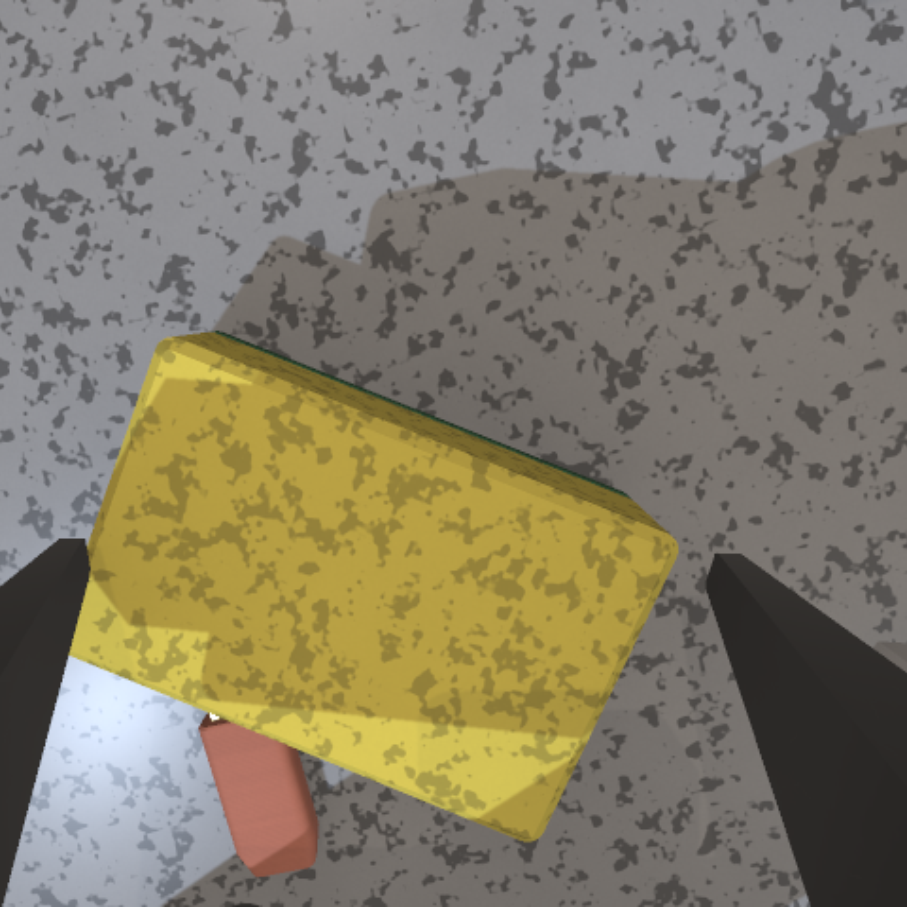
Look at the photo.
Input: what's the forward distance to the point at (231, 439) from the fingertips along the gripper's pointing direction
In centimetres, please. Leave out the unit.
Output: 0.9
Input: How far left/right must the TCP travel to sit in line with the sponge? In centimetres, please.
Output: 0.5 to the left
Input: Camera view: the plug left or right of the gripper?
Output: left
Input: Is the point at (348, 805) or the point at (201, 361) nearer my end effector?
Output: point at (201, 361)
